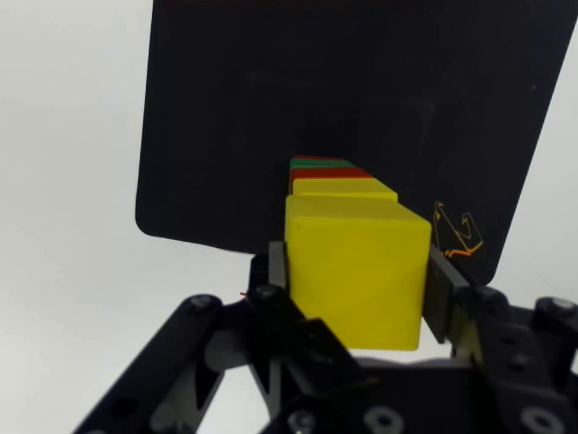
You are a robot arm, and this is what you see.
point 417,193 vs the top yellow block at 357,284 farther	point 417,193
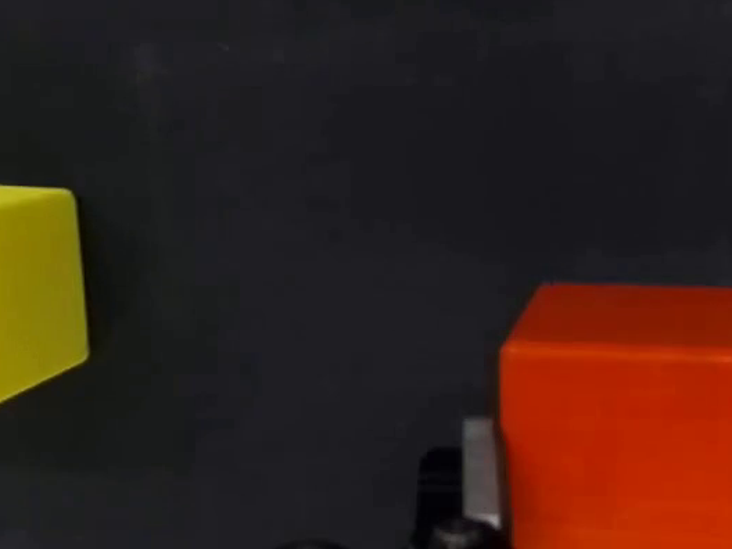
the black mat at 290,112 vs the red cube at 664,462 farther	the black mat
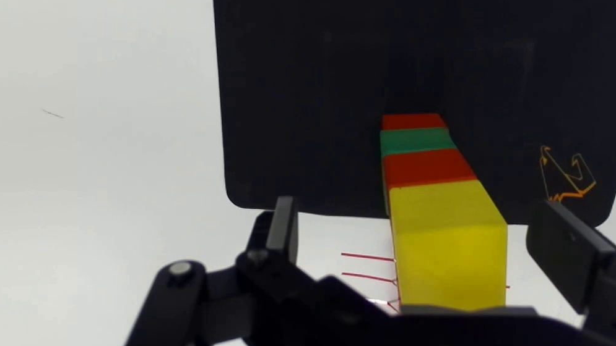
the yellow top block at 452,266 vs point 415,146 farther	point 415,146
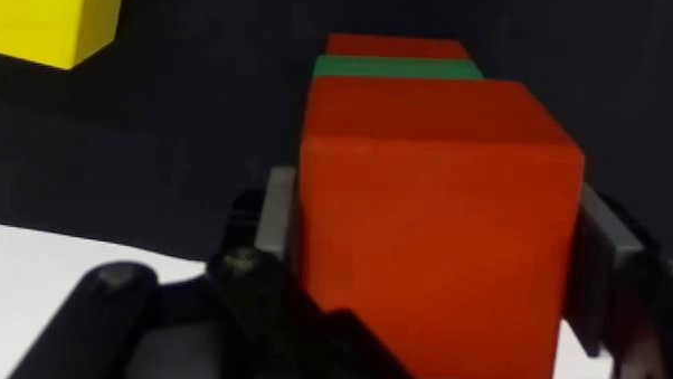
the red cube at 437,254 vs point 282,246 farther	the red cube at 437,254
